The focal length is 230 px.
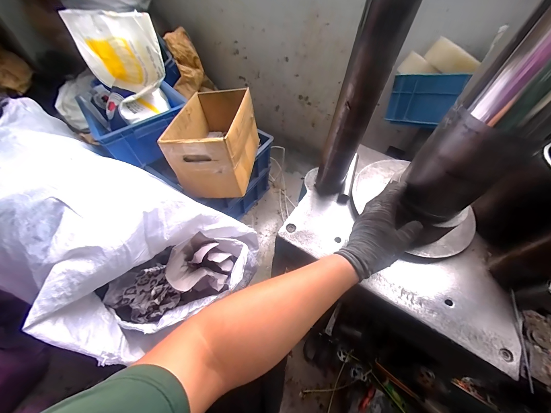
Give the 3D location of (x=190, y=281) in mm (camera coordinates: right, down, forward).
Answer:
(-208, 184, 569)

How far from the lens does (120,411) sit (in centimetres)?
19.2

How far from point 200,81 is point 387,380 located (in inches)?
52.06

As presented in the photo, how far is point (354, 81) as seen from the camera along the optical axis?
0.36m

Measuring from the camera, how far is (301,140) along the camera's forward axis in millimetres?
1323

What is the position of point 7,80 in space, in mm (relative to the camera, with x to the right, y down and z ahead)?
(-1238, -580, 1078)

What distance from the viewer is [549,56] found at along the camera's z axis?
0.791 feet

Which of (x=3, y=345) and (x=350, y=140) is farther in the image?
(x=3, y=345)

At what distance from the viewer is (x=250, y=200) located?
1.02 m

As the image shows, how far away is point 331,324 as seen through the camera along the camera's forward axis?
0.75 m

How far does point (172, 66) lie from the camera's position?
38.35 inches

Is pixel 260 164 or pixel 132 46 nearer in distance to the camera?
pixel 132 46

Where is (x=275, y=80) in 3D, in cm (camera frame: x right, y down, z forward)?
(-0.1, -61.1, 112.9)

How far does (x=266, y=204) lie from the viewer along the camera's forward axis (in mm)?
1075

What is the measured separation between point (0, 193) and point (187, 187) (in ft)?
1.29

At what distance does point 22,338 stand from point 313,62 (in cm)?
138.4

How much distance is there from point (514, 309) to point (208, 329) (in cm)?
53.7

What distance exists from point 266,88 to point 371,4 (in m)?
0.96

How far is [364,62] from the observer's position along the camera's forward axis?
1.100 ft

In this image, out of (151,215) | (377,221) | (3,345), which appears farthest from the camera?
(3,345)

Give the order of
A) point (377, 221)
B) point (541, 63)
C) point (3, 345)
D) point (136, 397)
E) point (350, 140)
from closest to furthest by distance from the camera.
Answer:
point (136, 397) → point (541, 63) → point (377, 221) → point (350, 140) → point (3, 345)

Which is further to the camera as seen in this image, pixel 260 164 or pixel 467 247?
pixel 260 164

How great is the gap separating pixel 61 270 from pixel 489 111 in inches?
26.69
